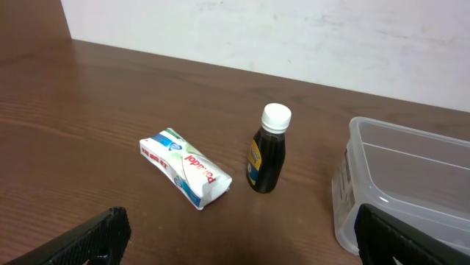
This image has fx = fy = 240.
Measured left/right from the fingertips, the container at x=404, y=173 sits 0.217 m to the right.
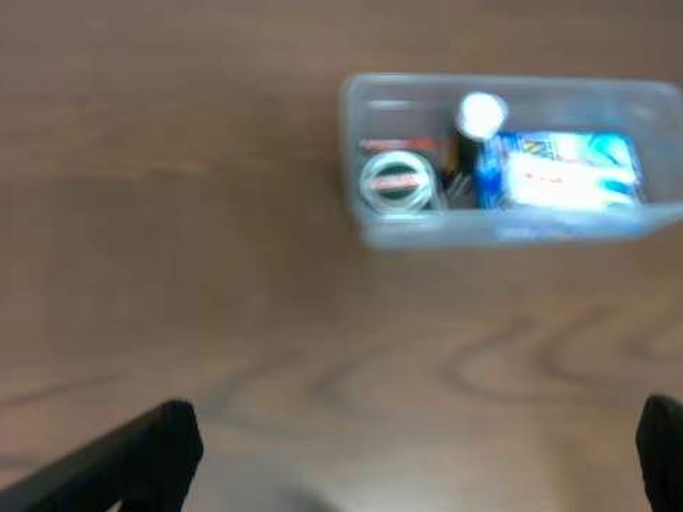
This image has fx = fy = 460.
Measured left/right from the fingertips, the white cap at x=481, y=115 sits 0.059 m to the right.
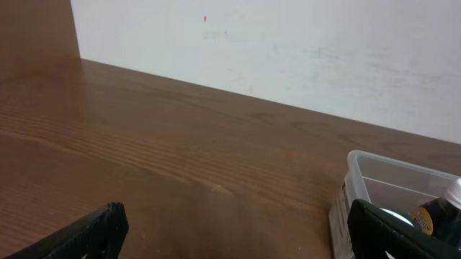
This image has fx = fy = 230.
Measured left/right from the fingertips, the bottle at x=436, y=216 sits 0.210 m to the right.
